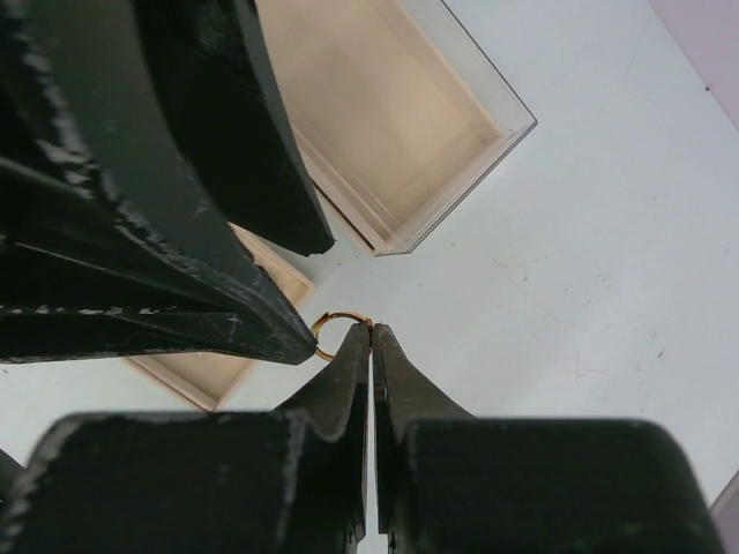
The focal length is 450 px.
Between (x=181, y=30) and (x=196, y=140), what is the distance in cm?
2.9

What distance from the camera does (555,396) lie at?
44.3cm

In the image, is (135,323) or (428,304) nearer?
(135,323)

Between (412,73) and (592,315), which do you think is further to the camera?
(592,315)

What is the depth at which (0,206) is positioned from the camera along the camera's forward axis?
0.076 meters

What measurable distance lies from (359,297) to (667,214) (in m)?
0.339

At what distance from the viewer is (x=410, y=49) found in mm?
353

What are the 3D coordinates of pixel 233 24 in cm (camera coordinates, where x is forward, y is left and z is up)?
(9.6, 3.0, 5.5)

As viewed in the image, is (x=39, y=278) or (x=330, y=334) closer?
(x=39, y=278)

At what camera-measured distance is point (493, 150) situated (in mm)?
337

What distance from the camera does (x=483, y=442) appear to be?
3.3cm

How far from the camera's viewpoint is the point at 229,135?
0.119m

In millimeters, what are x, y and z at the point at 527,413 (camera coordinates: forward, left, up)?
(436, -148, -130)

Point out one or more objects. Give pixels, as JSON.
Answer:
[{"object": "gold ring", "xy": [330, 316]}]

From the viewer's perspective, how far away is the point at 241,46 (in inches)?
3.93

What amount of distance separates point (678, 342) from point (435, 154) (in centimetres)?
34.0

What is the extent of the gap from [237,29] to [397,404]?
0.085 meters

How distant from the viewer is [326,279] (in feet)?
1.276
